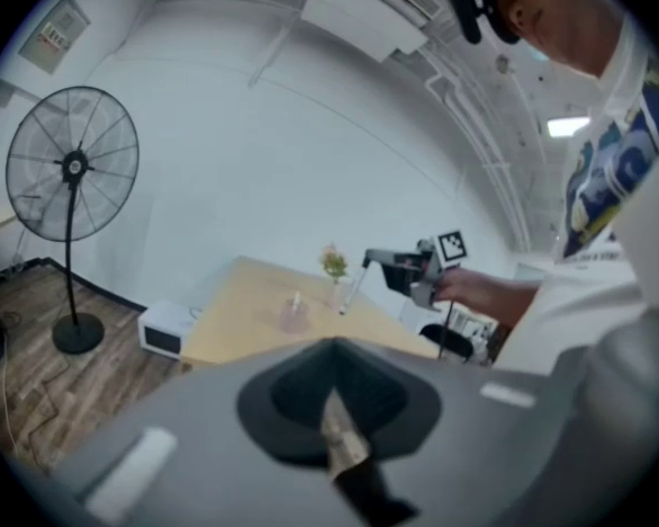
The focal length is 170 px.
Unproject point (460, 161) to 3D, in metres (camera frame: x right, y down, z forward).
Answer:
(1.878, -1.434, 1.820)

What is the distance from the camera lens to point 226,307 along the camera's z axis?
1.711ft

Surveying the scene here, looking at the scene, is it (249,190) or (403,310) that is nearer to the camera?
(249,190)

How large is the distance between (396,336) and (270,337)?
0.608 m

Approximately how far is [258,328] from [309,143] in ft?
4.364

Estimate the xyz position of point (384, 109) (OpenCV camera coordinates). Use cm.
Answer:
(54.5, -152.5, 127.5)

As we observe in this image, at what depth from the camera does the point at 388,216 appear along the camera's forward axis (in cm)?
156.9

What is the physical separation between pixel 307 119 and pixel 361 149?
529 millimetres

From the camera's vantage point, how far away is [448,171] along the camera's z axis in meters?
1.758

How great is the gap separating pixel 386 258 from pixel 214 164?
1.338m

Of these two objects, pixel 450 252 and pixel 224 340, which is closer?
pixel 450 252

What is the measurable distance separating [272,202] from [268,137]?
502 millimetres

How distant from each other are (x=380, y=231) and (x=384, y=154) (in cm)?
74.8

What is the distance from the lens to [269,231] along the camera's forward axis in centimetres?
122.8

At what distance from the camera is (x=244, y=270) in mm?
916

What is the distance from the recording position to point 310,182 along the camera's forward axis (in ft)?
4.082

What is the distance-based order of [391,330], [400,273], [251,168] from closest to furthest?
1. [400,273]
2. [391,330]
3. [251,168]

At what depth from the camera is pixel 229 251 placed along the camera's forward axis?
1.161 metres

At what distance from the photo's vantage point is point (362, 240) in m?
1.527

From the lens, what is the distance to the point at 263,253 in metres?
1.254

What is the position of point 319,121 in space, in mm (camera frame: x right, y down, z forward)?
(-81, -1167, 1131)

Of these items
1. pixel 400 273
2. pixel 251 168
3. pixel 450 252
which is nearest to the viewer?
pixel 450 252

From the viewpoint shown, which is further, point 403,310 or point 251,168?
point 403,310
